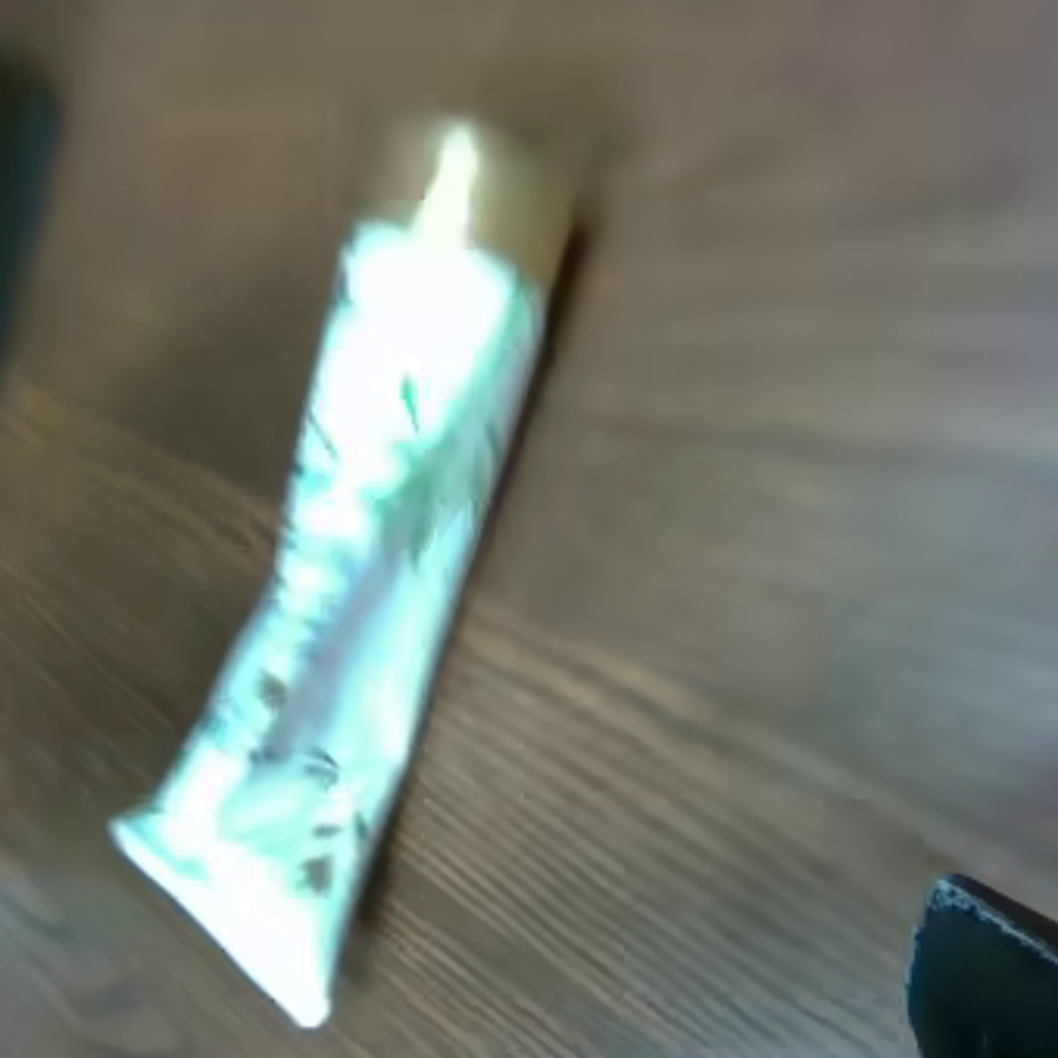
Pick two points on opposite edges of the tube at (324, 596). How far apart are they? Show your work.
Physical span ≈ 20.8 cm
Edges: (215, 937), (477, 126)
Span in the image = √((477 - 215)² + (937 - 126)²) = 852 px
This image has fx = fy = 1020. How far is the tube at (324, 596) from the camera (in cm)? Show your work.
Distance = focal length × physical span / span in the image = 1020 × 20.8 / 852 = 24.9 cm
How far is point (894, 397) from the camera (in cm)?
20.9
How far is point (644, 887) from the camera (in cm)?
23.0
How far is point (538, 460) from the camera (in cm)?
25.9
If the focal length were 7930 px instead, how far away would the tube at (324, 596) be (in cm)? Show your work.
Distance = focal length × physical span / span in the image = 7930 × 20.8 / 852 = 193.6 cm
